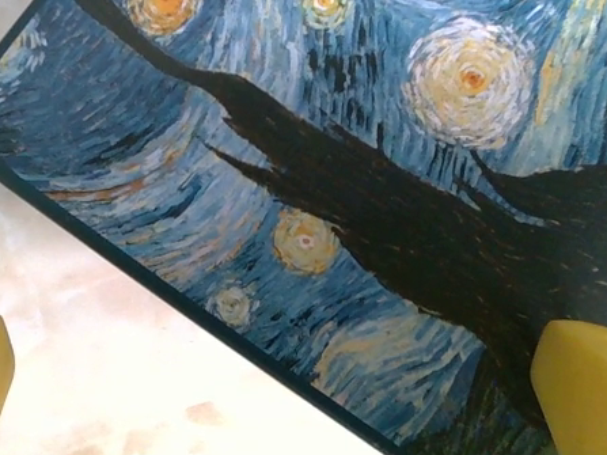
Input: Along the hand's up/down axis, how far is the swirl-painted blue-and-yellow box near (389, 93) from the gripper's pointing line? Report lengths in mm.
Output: Roughly 42 millimeters up.
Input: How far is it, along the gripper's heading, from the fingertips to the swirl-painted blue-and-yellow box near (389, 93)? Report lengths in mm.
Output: 14 millimeters or so.
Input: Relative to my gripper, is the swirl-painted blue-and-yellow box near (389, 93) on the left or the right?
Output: Right, as far as I can tell.
